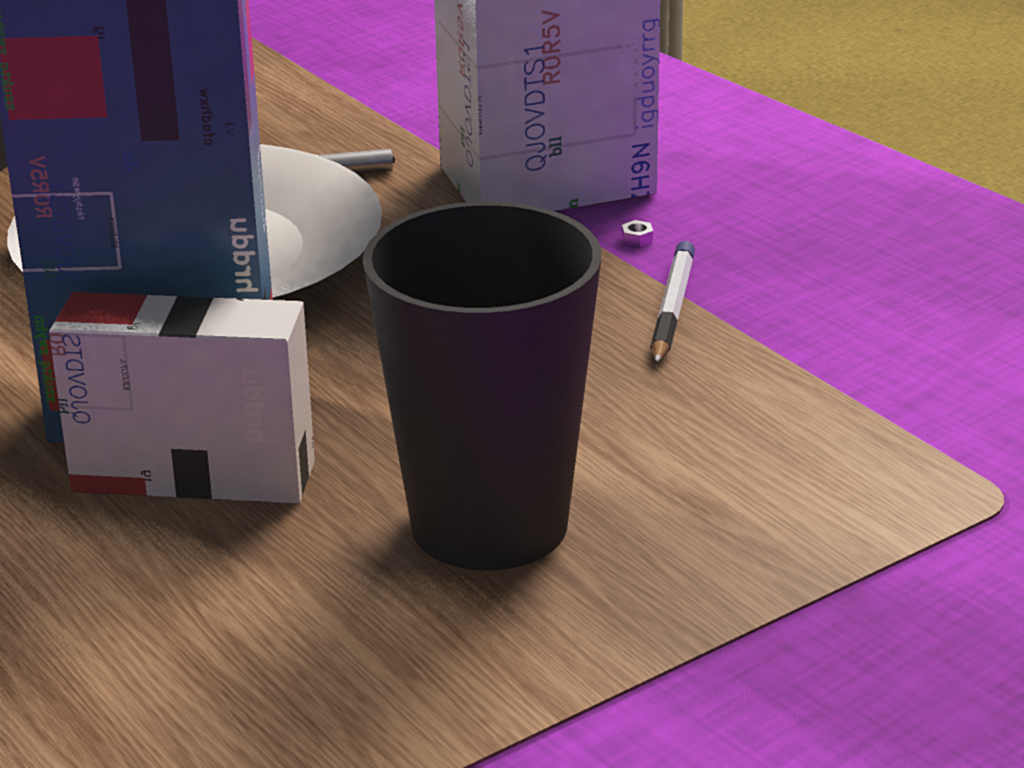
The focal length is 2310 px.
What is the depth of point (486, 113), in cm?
102.6
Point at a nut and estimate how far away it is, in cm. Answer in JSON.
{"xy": [637, 234], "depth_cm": 103.0}
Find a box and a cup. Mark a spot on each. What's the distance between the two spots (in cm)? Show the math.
Box: pixel (184, 396), depth ≈ 83.9 cm
Cup: pixel (485, 372), depth ≈ 76.7 cm
Offset across the image ≈ 11.0 cm
Depth offset = 83.9 − 76.7 = 7.2 cm
Distance = √(offset across the image² + depth offset²) = √(11.0² + 7.2²) = 13.1 cm
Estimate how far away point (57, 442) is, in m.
0.897
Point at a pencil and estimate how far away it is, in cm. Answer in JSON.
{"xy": [672, 299], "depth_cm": 97.2}
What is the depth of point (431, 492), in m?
0.807
